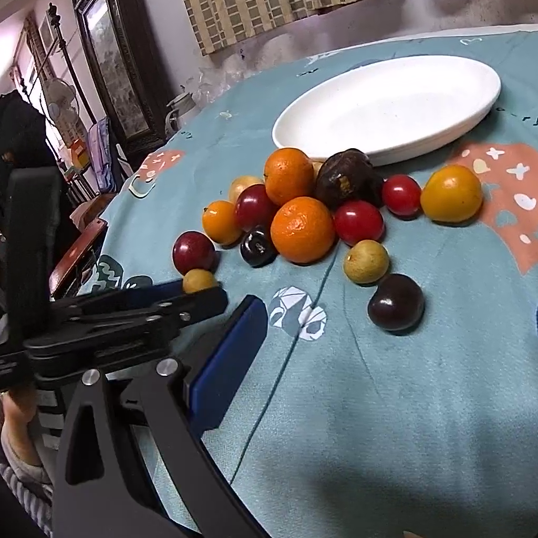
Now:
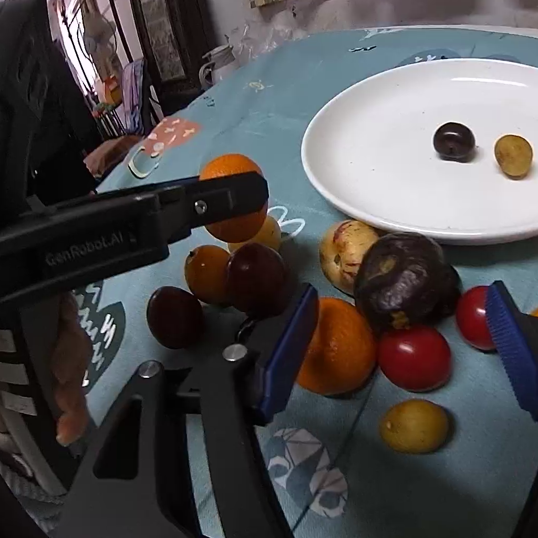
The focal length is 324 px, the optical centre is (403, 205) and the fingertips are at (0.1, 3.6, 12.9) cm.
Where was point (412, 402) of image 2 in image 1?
[360, 242]
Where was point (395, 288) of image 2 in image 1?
[338, 169]
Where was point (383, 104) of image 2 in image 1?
[328, 103]
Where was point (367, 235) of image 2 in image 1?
[322, 163]
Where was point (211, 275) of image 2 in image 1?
[222, 219]
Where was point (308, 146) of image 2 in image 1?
[278, 134]
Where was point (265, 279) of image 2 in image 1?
[263, 209]
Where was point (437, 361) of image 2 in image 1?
[374, 221]
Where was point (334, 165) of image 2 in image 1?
[298, 144]
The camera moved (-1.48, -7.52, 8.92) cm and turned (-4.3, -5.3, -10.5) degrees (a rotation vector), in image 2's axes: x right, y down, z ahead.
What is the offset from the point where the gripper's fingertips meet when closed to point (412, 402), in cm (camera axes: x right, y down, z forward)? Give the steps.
In image 1: (360, 242)
Lens distortion: too large to triangulate
Depth: about 11.2 cm
Right of the camera: about 0.3 cm
Down from the camera: about 7.9 cm
From the fingertips = (right, down, depth) - fingertips = (0.3, 7.9, 11.2) - (0.1, 3.6, 12.9) = (0.2, 4.3, -1.7) cm
Between the fingers? no
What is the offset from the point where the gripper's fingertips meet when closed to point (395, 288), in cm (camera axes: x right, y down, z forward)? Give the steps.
In image 1: (338, 169)
Lens distortion: small
With the camera's turn undone = (338, 169) rotated by (4.3, 5.3, 10.5) degrees = (378, 136)
Shift in y = 136 - 288 = -152 px
Pixels from centre = 136 - 205 = -69 px
Depth = (focal length * move down - pixels from centre * move ahead) / shift = (324 * (-7.52) - (-69) * 8.92) / (-152) = (-2436.48 - (-615.48)) / (-152) = -1821 / (-152) = 12.0 cm
Right of the camera = (x - centre x) * depth / focal length = (395 - 403) * 12.0 / 324 = -0.3 cm
Down from the camera = (y - centre y) * depth / focal length = (288 - 205) * 12.0 / 324 = 3.1 cm
From the fingertips = (right, down, depth) - fingertips = (-0.3, 3.1, 12.0) - (0.1, 3.6, 12.9) = (-0.4, -0.5, -0.9) cm
Between the fingers? yes
